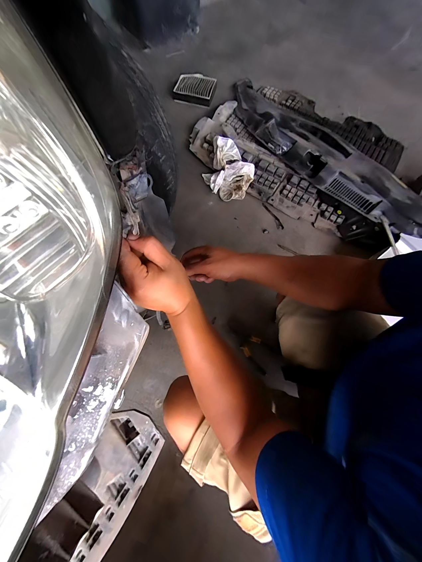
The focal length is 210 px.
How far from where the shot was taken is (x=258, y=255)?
38.5 centimetres

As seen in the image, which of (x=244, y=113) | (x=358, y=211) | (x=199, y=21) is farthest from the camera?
(x=199, y=21)

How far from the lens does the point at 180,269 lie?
25.8cm

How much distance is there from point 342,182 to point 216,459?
40.82 inches

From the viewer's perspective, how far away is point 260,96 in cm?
110.2

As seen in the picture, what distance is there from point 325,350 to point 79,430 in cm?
41.9

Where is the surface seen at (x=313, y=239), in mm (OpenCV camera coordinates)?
(432, -174, 882)

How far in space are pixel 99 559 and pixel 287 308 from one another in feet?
1.882

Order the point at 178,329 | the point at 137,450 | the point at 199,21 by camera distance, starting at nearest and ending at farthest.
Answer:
the point at 178,329
the point at 137,450
the point at 199,21

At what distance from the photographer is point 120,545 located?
0.561 meters

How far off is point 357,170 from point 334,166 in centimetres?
9.6

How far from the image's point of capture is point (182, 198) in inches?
35.41

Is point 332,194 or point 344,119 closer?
point 332,194

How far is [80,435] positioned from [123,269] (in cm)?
14.8

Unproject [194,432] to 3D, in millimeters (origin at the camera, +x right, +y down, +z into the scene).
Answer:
(-28, 255, 351)

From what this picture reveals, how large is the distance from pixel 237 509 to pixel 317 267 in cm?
41.5

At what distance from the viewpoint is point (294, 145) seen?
942 millimetres

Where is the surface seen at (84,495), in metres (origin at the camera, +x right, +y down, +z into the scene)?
(-0.162, 0.274, 0.268)

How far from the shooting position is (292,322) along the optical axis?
1.456 feet

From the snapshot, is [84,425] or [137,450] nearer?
[84,425]

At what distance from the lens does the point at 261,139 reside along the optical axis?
97.6 centimetres

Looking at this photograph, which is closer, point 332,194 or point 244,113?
point 332,194

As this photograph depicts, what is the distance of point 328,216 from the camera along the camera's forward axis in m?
0.887
